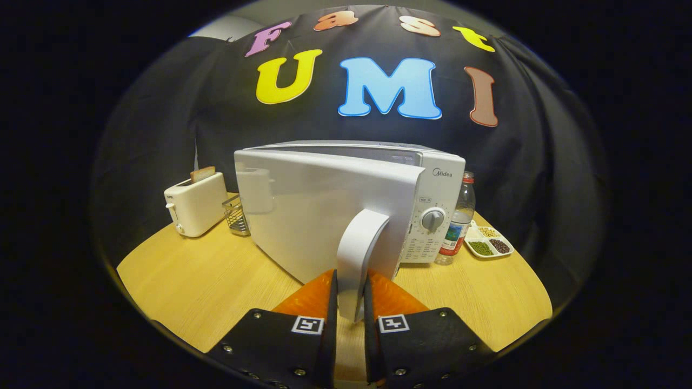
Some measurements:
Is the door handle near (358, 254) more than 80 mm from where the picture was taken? yep
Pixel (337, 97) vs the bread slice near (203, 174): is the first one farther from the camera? yep
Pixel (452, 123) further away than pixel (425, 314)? yep
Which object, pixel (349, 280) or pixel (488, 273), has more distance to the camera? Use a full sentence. Out of pixel (349, 280) and pixel (488, 273), the one further from the camera is pixel (488, 273).
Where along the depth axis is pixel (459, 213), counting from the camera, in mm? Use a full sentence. In this image, the depth of pixel (459, 213) is roughly 269 mm.
